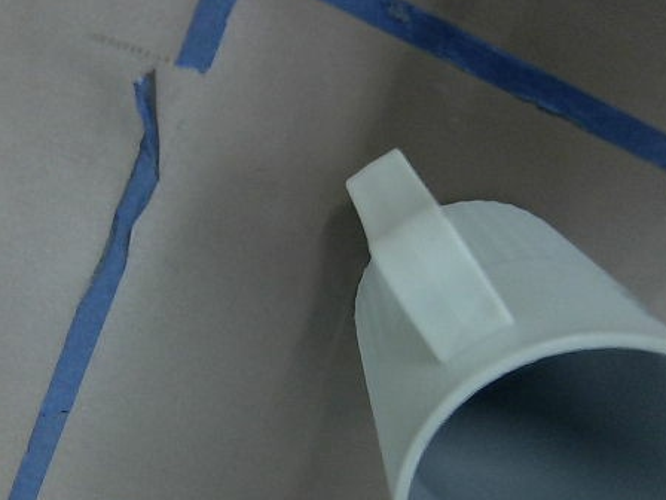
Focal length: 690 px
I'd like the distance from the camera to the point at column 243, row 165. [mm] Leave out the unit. 216
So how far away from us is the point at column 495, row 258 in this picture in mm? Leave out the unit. 179
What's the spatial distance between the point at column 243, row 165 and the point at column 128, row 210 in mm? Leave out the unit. 40
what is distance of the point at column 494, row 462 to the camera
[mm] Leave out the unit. 223
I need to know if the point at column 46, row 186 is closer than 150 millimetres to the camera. No
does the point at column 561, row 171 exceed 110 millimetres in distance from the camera Yes
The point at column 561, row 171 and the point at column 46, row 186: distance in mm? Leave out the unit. 163
